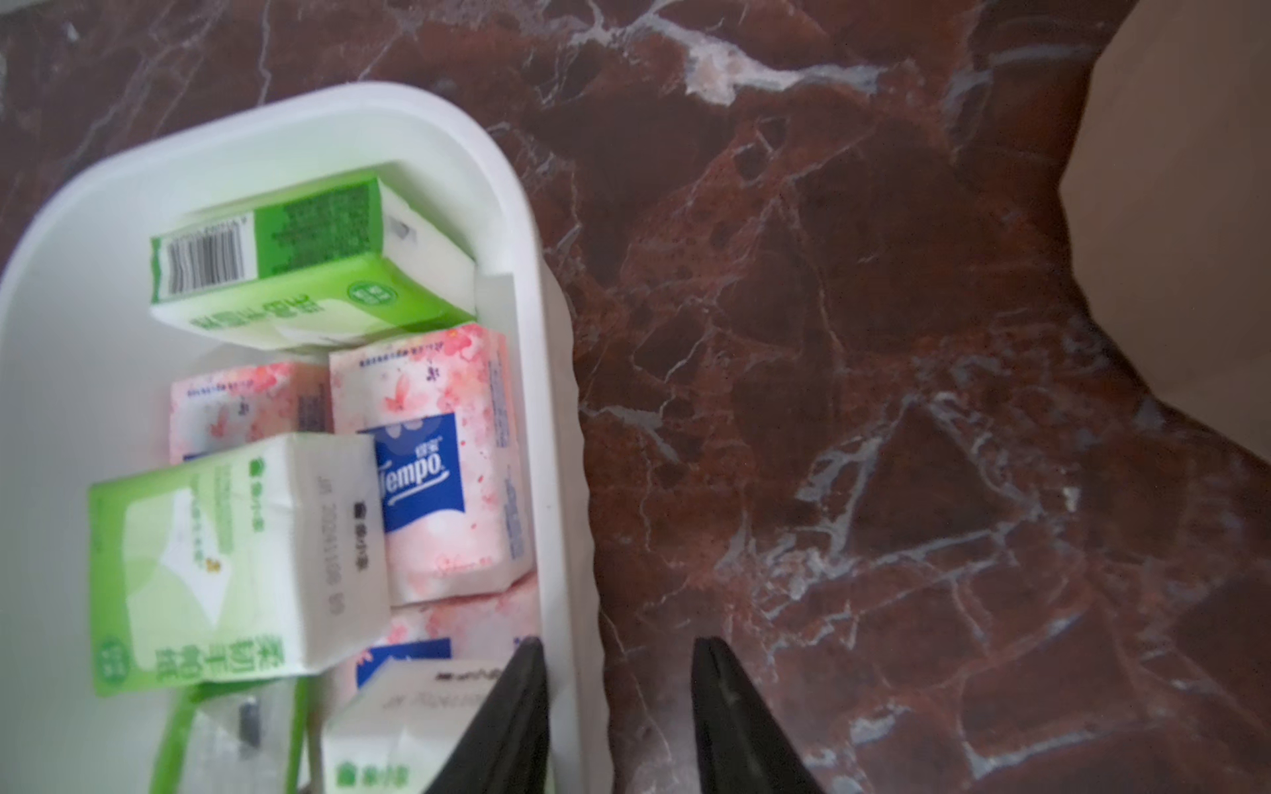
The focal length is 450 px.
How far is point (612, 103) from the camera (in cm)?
16.4
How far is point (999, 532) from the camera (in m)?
0.129
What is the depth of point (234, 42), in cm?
20.5
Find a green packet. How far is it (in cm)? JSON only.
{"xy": [311, 266], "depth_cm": 11.8}
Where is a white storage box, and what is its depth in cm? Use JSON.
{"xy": [90, 359], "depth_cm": 13.7}
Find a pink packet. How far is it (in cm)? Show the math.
Location: (249, 403)
Opposite edges: (169, 423), (328, 389)
Apparent size = √((328 - 169)² + (423 - 389)²) = 163 px
Real size ≈ 5.0 cm
Distance from the camera = focal length · real size / apparent size = 450 · 5.0 / 163 = 13.8 cm
